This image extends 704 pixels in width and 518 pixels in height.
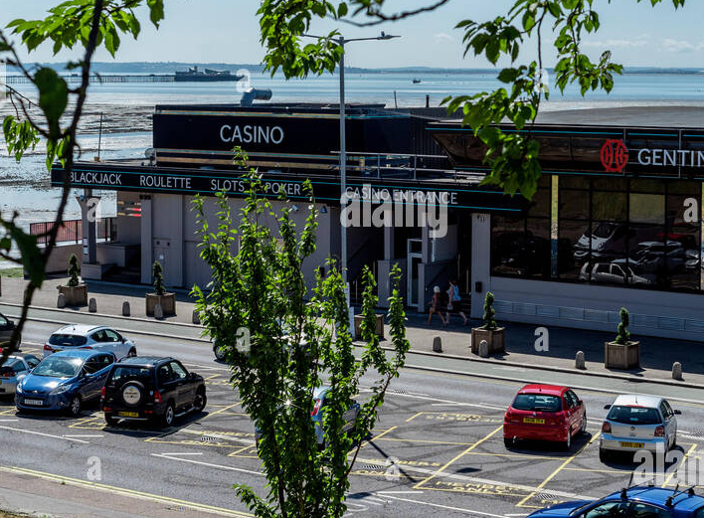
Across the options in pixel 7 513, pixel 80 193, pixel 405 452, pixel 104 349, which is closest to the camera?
pixel 7 513

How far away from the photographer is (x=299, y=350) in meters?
14.3

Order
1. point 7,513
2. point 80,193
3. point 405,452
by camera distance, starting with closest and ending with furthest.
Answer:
1. point 7,513
2. point 405,452
3. point 80,193

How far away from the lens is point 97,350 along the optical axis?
36.7 metres

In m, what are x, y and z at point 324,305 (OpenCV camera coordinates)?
(-0.33, 0.56, 14.74)

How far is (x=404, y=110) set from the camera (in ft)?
256

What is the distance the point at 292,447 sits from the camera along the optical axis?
1400 cm

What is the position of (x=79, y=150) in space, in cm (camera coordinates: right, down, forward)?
(-107, -42, 482)

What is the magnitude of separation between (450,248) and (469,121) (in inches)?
1718

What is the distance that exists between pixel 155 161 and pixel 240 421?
88.1ft

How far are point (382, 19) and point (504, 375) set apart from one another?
34.0 metres

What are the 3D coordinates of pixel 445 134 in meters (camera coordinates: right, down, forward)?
(3.76, -4.97, 48.86)

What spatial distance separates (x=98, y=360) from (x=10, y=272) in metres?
30.6

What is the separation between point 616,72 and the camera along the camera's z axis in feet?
26.5

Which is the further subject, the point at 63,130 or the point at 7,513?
the point at 7,513

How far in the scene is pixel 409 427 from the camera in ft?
106

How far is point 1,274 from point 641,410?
134 ft

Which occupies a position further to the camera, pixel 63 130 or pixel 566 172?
pixel 566 172

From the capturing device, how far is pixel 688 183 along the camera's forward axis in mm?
44071

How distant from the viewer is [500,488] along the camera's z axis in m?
26.8

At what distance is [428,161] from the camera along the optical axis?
186 ft

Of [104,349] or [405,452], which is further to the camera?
[104,349]

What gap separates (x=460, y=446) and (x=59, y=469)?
965cm
